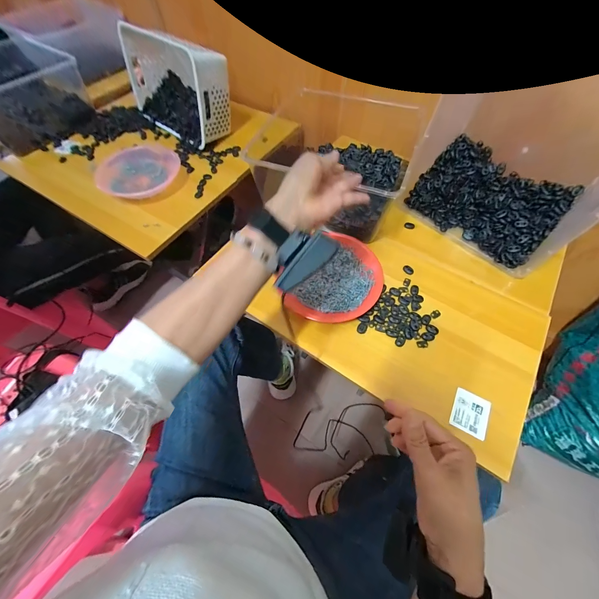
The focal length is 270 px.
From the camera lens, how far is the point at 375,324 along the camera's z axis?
0.47 metres

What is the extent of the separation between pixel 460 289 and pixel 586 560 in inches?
31.29

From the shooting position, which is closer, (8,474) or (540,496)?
(8,474)

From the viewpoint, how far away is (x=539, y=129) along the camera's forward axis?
0.50 m

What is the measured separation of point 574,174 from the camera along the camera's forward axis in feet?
1.59

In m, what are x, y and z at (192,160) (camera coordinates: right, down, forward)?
(-0.280, -0.366, 0.704)

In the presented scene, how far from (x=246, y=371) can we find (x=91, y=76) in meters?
1.04

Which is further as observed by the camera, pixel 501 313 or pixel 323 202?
pixel 501 313

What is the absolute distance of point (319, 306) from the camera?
0.48 metres

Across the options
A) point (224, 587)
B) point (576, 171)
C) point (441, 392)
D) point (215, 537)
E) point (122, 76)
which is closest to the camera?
point (224, 587)

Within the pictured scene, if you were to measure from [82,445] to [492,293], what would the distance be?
23.89 inches

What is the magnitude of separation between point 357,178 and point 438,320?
28.2cm

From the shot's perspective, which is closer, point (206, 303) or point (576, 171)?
point (206, 303)

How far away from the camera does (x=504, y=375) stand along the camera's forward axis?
42.3 cm

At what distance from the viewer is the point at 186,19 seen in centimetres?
85.3

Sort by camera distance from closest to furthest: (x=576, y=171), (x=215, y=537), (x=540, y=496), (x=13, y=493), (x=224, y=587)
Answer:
(x=13, y=493) < (x=224, y=587) < (x=215, y=537) < (x=576, y=171) < (x=540, y=496)

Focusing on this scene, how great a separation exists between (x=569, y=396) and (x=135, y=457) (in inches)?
40.76

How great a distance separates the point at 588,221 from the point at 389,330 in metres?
0.33

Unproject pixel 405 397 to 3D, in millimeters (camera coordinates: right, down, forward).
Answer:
(166, 153, 419)

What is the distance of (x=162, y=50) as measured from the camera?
711 millimetres

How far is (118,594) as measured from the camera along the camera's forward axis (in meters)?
0.16

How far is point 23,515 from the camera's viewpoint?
146 millimetres

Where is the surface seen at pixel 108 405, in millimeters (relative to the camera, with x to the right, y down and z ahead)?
(-137, 76, 192)
